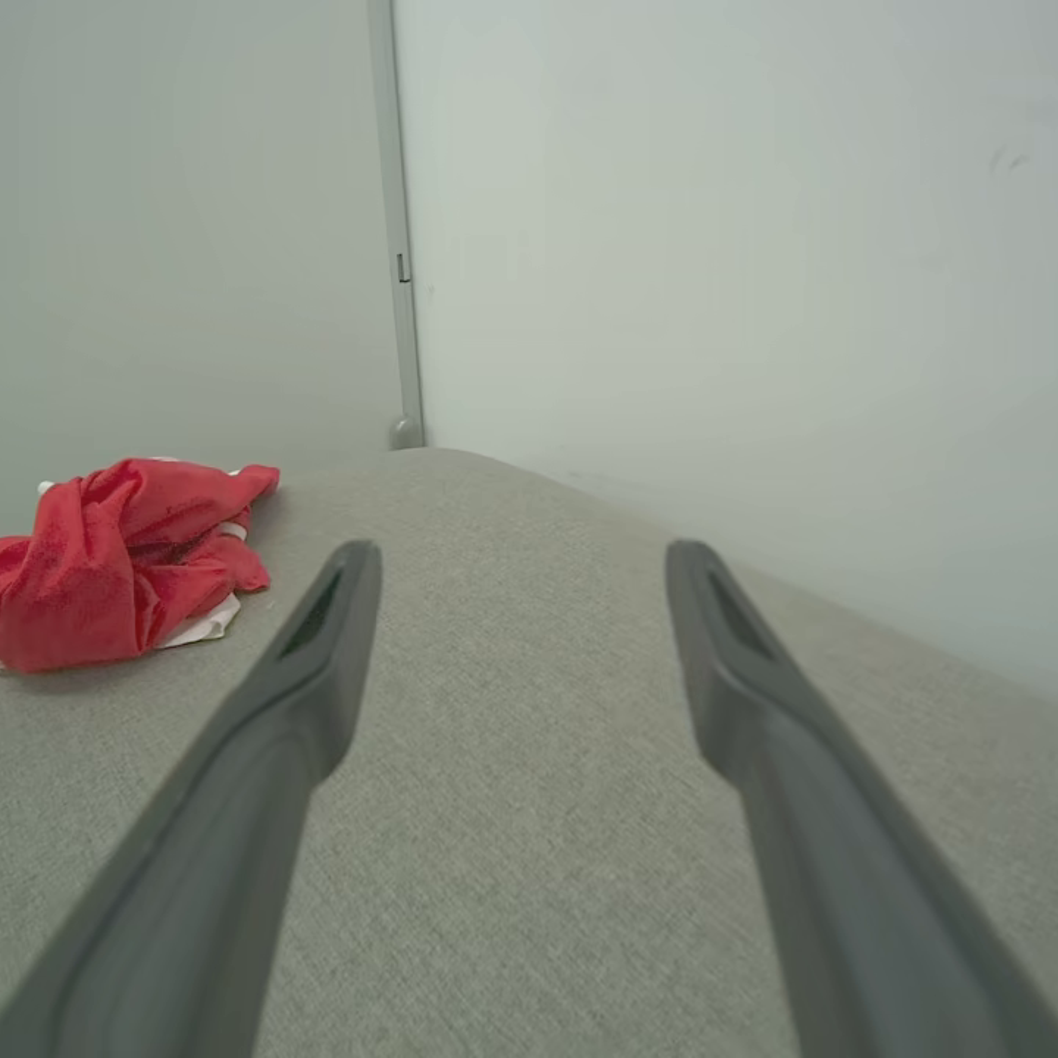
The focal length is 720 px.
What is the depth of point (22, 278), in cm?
65.9
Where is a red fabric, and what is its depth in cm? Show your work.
Pixel: (77, 592)
Edge pixels: (89, 474), (151, 649)
Apparent size = √((151 - 89)² + (649 - 474)²) = 186 px
Actual size ≈ 9.5 cm
Depth = focal length · actual size / apparent size = 720 · 9.5 / 186 = 36.8 cm
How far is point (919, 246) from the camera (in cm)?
49.1
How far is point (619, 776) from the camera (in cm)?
30.4
